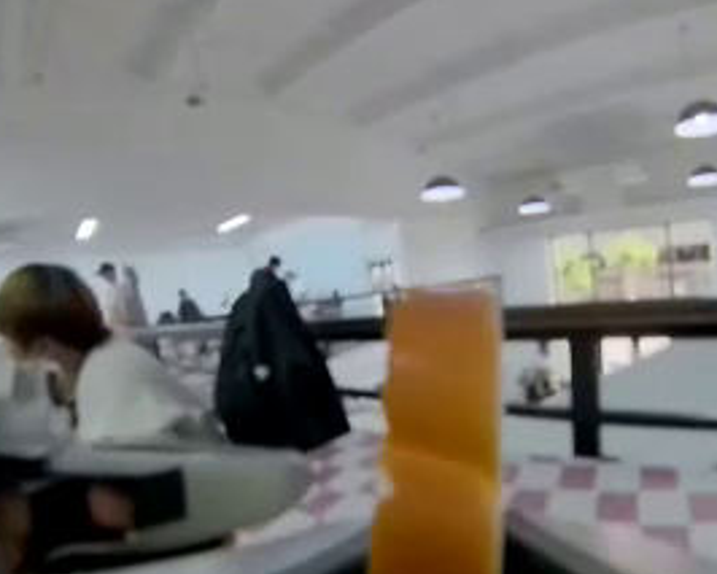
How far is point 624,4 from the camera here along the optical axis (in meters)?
2.901

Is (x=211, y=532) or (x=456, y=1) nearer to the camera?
(x=211, y=532)

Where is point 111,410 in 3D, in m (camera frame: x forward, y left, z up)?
(0.725, 0.479, -0.225)

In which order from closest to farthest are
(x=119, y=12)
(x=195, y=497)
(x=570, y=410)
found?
(x=195, y=497)
(x=570, y=410)
(x=119, y=12)

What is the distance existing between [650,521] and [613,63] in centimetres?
498.4

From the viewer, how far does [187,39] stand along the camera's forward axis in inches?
136.00

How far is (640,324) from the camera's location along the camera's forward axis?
23.07 inches

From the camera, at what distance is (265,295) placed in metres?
0.993

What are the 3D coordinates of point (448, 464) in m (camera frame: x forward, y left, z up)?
(0.075, -0.017, -0.036)

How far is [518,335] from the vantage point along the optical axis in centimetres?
77.2

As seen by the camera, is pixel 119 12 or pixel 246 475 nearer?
pixel 246 475

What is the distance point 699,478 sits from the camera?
0.438m

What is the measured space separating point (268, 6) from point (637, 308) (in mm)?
3896

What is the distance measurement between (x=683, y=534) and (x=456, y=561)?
0.531 metres

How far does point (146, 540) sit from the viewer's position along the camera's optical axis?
0.390ft

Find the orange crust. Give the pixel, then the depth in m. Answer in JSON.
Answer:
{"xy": [443, 529], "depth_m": 0.070}

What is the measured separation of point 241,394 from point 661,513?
0.848 metres

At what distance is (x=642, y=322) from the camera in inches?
22.92
